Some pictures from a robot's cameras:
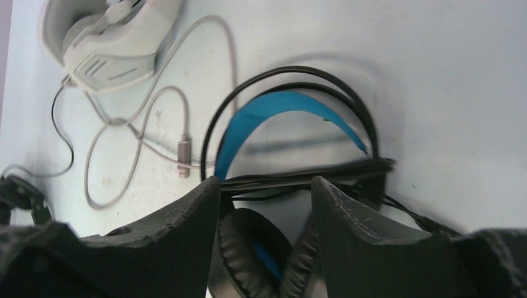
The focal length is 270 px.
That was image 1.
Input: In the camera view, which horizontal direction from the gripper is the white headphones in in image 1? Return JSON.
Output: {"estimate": "left"}
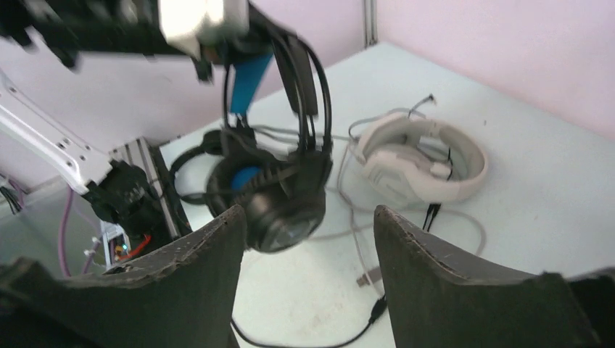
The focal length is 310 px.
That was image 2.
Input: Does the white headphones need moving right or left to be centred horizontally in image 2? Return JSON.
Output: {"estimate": "left"}
